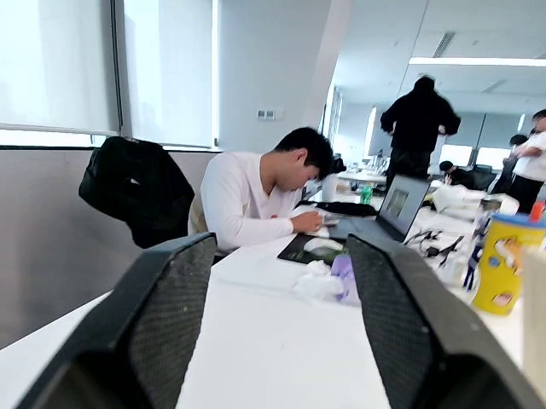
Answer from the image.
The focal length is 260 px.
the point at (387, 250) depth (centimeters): 7
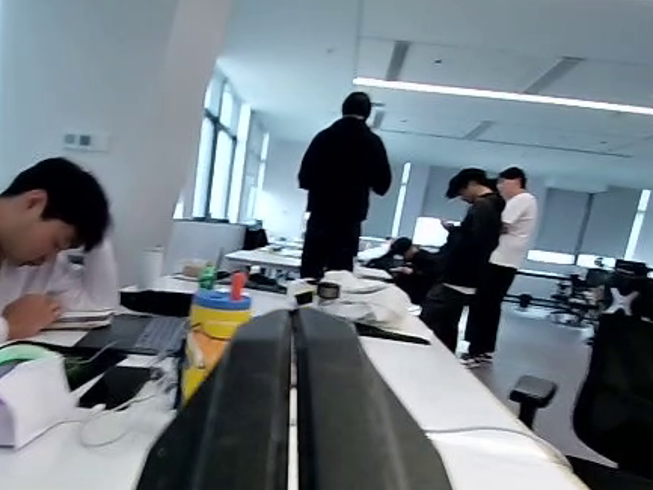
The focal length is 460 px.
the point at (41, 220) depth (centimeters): 103
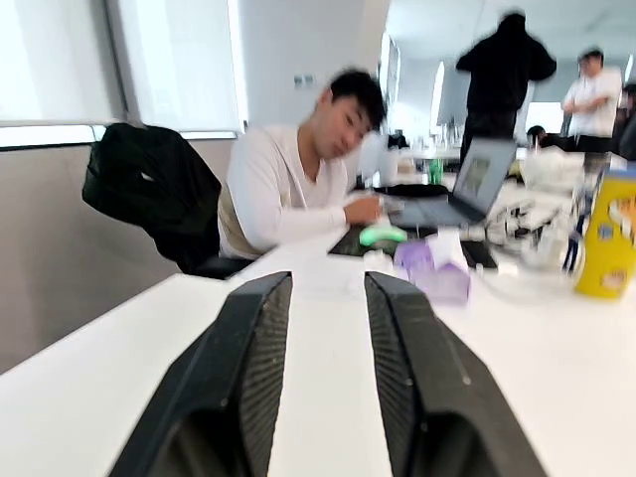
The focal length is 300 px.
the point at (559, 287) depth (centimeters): 52
